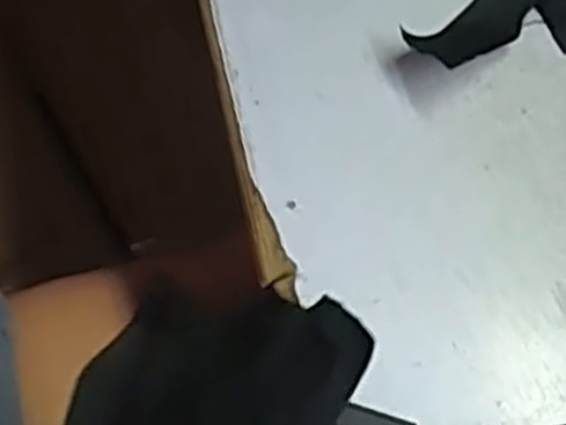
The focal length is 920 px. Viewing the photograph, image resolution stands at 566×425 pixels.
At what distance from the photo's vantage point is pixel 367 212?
0.295m

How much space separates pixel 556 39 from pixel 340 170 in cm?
9.4

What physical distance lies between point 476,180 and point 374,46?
6.1 centimetres

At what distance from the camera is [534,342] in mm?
272

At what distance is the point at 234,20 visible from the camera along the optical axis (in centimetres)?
33.3

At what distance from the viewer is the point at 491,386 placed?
267mm

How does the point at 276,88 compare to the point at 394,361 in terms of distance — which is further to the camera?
the point at 276,88

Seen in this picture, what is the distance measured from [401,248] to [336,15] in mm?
92

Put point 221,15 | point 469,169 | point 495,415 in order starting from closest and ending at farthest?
point 495,415, point 469,169, point 221,15

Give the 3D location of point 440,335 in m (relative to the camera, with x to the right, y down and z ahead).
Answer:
(0.048, 0.037, 0.277)

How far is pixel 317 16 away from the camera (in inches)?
12.95

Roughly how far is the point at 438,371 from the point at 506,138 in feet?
0.279

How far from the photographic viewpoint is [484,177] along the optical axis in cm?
29.9

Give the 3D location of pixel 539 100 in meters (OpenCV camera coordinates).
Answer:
(0.088, -0.039, 0.311)

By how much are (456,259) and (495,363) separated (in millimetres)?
35

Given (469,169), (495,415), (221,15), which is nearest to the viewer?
(495,415)

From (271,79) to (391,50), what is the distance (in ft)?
0.141

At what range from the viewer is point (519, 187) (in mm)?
297

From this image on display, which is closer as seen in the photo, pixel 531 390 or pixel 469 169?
pixel 531 390

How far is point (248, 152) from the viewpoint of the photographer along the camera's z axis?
11.98 inches

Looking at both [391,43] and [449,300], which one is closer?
[449,300]

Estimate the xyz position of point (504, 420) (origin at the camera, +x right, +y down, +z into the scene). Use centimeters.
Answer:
(6.4, 6.1, 26.1)

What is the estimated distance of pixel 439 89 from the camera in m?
0.314
